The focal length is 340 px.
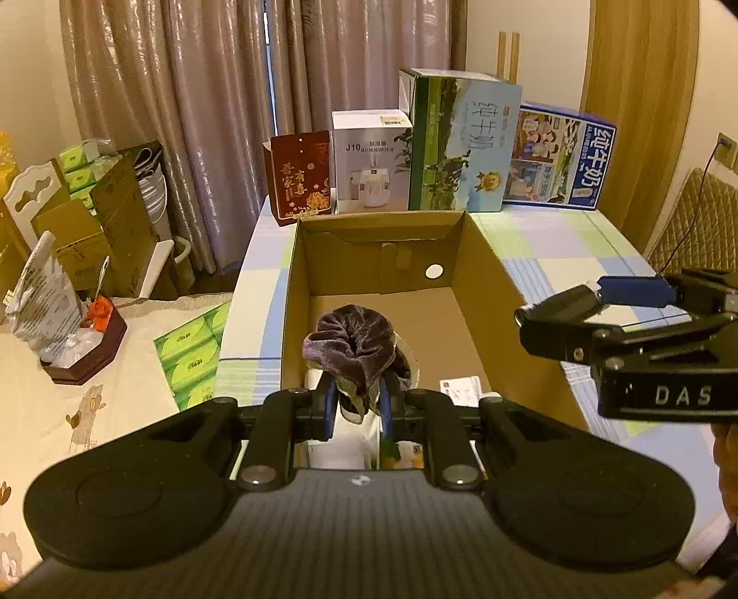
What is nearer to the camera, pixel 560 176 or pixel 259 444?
pixel 259 444

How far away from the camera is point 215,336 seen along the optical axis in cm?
66.6

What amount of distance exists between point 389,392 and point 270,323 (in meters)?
0.362

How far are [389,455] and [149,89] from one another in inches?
62.71

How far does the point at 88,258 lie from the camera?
2.621ft

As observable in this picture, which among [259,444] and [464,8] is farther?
[464,8]

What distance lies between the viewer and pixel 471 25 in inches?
40.71

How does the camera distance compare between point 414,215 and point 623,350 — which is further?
point 414,215

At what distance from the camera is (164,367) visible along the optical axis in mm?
605

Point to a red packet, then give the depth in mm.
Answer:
(302, 178), 582 mm

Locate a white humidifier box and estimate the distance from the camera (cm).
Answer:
[371, 161], 57.1 cm

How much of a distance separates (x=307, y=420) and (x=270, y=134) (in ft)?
4.928

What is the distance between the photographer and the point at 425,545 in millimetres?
42

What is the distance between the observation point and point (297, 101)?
4.170 feet

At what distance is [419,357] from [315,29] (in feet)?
4.405

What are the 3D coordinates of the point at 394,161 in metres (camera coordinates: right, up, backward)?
(0.060, 0.231, -0.574)

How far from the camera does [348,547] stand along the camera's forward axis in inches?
1.68

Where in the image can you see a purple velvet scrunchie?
[353,348]

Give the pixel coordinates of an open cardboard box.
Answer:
(479, 258)

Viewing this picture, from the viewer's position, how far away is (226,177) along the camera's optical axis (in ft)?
4.812

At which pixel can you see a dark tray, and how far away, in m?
[87,350], 0.667 m

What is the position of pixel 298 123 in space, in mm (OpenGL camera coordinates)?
(-267, 728, -1338)
